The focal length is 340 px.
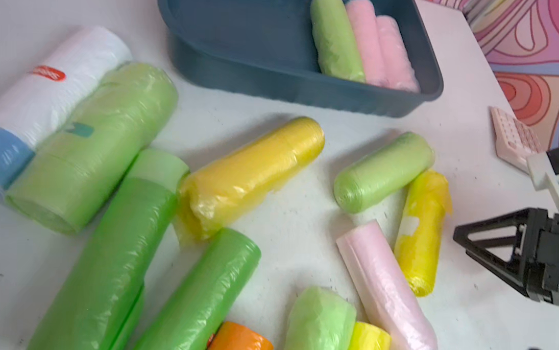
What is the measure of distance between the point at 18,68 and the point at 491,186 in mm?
586

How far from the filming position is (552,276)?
10.04 inches

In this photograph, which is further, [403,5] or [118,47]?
[403,5]

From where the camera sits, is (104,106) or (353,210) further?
(353,210)

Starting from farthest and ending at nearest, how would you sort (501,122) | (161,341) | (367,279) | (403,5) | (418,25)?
(501,122) > (403,5) > (418,25) > (367,279) > (161,341)

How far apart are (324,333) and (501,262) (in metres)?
0.183

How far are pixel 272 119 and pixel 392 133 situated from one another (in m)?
0.179

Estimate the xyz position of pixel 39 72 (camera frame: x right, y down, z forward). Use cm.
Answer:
(-17.3, -7.1, 29.5)

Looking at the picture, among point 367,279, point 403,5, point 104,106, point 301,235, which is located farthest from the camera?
point 403,5

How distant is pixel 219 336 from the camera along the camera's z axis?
0.873 feet

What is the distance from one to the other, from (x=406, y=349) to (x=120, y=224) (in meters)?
0.253

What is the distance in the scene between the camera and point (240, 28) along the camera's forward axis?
0.438m

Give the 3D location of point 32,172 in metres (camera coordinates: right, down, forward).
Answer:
(-0.154, -0.001, 0.258)

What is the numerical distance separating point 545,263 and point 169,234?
0.326m

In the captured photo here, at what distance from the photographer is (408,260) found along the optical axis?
1.145ft

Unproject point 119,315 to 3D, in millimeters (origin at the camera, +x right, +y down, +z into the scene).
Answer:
(-101, 86, 248)

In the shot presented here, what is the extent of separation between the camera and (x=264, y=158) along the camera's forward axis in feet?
1.048

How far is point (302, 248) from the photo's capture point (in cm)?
34.8

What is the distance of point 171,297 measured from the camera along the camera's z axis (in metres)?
0.271

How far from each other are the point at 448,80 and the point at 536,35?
260 mm

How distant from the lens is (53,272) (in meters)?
0.277

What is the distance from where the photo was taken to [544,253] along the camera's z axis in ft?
0.863

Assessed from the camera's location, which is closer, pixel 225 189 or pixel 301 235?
pixel 225 189
